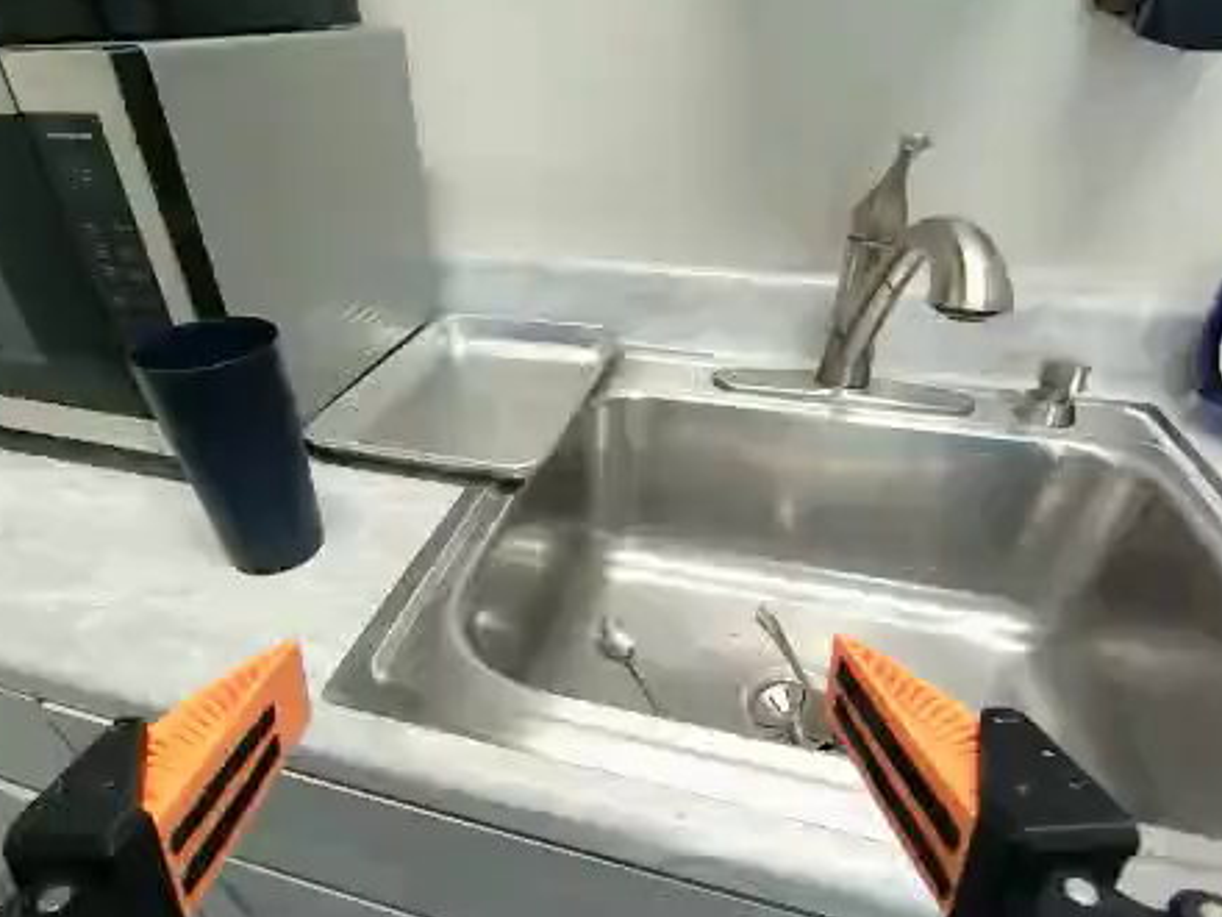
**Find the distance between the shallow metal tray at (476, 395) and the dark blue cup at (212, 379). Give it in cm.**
34.0 cm.

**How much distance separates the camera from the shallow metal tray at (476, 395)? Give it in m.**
0.709 m.

